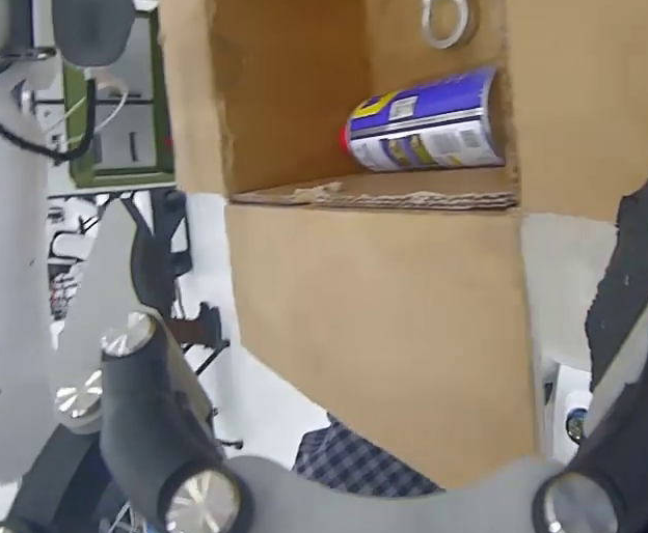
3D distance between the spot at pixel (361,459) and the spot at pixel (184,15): 58.9 cm.
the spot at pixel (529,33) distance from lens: 13.6 cm.
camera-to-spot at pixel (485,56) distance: 33.4 cm.
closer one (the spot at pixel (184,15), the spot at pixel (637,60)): The spot at pixel (637,60).
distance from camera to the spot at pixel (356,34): 45.4 cm.
